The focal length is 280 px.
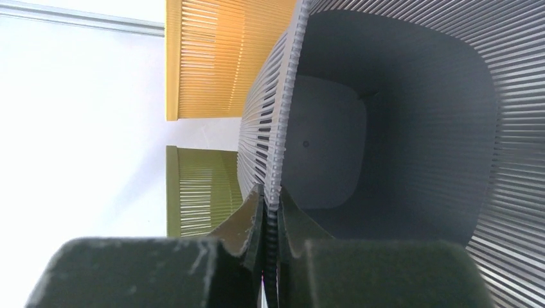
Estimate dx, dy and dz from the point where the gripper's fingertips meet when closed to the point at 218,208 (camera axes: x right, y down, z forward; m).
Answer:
(-0.087, 0.074, 0.308)

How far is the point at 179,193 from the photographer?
1.430ft

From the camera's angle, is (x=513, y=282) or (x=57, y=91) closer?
(x=513, y=282)

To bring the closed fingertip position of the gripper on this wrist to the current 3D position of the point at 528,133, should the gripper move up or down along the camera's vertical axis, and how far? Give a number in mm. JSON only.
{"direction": "up", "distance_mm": 33}

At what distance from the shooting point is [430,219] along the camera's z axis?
24.9cm

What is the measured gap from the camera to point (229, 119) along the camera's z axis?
0.830m

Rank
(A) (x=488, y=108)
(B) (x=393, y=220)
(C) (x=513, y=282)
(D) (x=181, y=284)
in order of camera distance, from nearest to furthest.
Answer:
1. (D) (x=181, y=284)
2. (C) (x=513, y=282)
3. (A) (x=488, y=108)
4. (B) (x=393, y=220)

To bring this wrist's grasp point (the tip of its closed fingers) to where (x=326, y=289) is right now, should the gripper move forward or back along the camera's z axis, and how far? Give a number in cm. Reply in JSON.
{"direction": "back", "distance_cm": 12.1}

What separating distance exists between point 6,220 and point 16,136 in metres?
0.206

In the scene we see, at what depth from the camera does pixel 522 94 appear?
0.666ft

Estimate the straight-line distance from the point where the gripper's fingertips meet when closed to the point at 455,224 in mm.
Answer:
184

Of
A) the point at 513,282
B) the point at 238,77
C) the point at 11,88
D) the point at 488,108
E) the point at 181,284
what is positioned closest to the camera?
the point at 181,284

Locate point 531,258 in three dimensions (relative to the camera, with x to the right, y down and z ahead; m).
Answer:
(0.177, 0.072, 0.184)

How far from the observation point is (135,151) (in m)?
0.745

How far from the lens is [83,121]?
69.2 cm

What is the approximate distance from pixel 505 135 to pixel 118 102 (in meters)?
0.779

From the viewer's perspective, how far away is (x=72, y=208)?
27.70 inches

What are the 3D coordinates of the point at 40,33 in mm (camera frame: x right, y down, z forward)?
(-544, -283, 642)

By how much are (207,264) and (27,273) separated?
0.935 meters

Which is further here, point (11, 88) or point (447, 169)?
point (11, 88)

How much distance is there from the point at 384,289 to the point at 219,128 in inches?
32.15

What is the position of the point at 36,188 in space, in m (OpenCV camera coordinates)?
(-0.581, 0.088, 0.672)

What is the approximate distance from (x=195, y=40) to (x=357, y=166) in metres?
0.268

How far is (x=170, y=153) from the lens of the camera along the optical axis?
52.0 centimetres

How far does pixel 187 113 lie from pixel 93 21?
445mm

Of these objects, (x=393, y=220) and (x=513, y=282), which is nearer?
(x=513, y=282)

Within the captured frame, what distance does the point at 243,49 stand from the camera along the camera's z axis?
1.313 ft
